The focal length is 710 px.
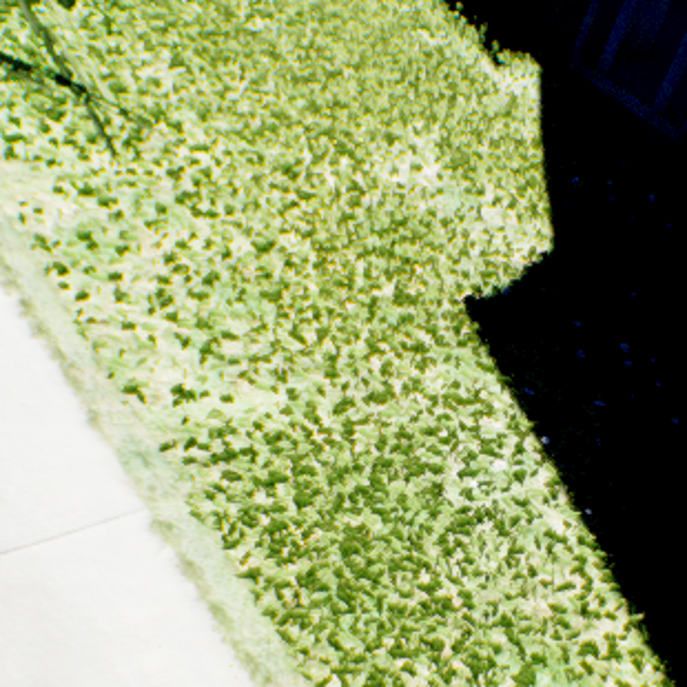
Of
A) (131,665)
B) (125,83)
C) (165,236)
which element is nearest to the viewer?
(131,665)

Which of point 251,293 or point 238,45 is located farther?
point 238,45

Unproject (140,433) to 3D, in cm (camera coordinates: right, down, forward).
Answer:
(-129, 64, 501)

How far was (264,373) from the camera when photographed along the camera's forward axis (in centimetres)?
584

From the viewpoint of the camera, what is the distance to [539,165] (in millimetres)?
9591

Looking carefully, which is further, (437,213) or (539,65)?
(539,65)

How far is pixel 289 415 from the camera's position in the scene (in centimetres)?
547

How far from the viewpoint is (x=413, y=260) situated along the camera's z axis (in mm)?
7527

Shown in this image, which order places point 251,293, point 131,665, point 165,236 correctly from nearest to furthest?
point 131,665 < point 251,293 < point 165,236

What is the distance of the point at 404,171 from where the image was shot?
29.3ft

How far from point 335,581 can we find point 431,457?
1376 mm

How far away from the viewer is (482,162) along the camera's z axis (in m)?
9.12

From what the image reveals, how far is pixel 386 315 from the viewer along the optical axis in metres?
6.77

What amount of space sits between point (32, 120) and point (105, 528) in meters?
5.23

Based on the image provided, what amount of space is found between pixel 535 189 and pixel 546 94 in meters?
2.96

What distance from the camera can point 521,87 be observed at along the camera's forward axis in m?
11.4

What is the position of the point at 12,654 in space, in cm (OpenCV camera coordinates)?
(-158, 153, 359)

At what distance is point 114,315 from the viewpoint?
233 inches

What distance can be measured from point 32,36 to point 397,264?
5.12 metres

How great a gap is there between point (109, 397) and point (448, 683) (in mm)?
2942

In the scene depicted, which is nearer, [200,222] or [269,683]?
[269,683]

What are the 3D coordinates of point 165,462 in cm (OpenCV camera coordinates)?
(-112, 81, 488)

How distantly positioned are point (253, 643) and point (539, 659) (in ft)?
5.75
